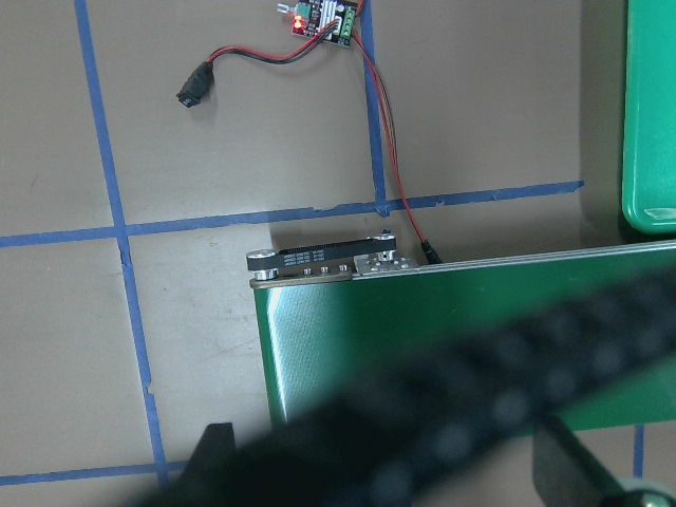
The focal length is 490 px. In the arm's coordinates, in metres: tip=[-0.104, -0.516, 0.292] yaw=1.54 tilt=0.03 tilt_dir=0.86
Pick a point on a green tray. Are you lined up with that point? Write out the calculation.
Green tray: at (649, 182)
Spot straight below the gripper: (351, 289)
Error right in the picture ≈ 0.274 m
Error up in the picture ≈ 0.077 m
Picture right, in the arm's axes = (cos(yaw), sin(yaw)) = (cos(1.54), sin(1.54)) = (0.031, 1.000)
Picture up, in the arm's axes = (-sin(yaw), cos(yaw)) = (-1.000, 0.031)
Move = error right * picture right + error up * picture up = 0.274 * (0.031, 1.000) + 0.077 * (-1.000, 0.031) = (-0.069, 0.276) m
Target = tip + move = (-0.104, -0.516) + (-0.069, 0.276) = (-0.173, -0.240) m
Distance to move = sqrt((-0.069)^2 + 0.276^2) = 0.284 m
Lined up (within 0.02 m)? 0.284 >= 0.02, so no
